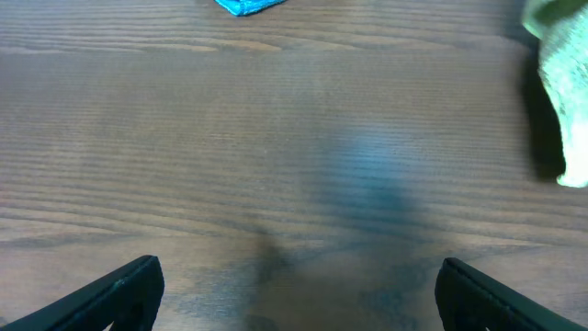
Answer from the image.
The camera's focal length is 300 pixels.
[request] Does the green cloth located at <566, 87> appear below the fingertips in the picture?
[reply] No.
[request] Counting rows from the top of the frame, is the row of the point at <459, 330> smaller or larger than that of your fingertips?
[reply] The row number is larger for the point at <459, 330>.
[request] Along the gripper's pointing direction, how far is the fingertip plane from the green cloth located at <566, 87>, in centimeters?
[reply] In the gripper's forward direction, the gap from the tips to the green cloth located at <566, 87> measures 12.2 cm.
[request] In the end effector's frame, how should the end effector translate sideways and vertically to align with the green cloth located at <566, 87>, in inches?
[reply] The sideways and vertical offset from the gripper's axis to the green cloth located at <566, 87> is 6.8 in to the right and 1.3 in up.
